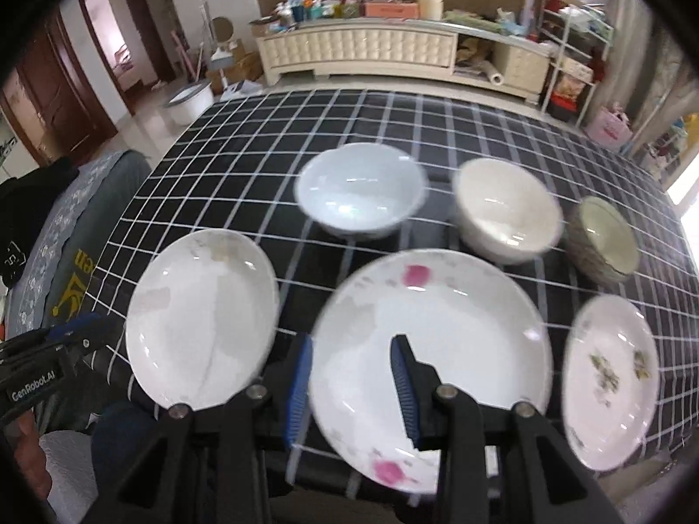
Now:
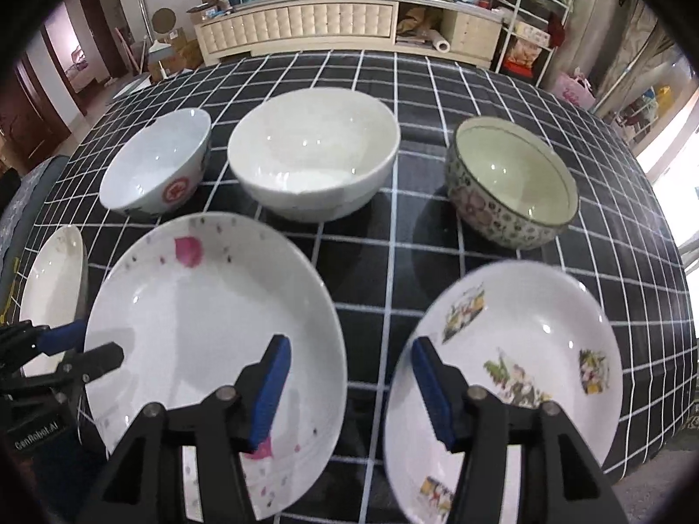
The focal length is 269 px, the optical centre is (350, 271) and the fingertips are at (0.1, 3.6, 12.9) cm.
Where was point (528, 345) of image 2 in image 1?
[609, 346]
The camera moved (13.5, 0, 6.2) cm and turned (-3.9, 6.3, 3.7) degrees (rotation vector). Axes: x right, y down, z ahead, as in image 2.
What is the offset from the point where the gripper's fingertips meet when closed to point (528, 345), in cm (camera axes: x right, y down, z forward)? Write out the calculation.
In image 1: (609, 346)
Lens distortion: too large to triangulate
Estimated depth ≈ 13.7 cm
Right of the camera ≈ 11.2 cm
Down from the camera ≈ 4.6 cm
From the fingertips = (right, down, depth) − fingertips = (11.2, 4.6, 13.7) − (0.1, 3.6, 12.9) = (11.1, 1.0, 0.8) cm
Between the fingers? no
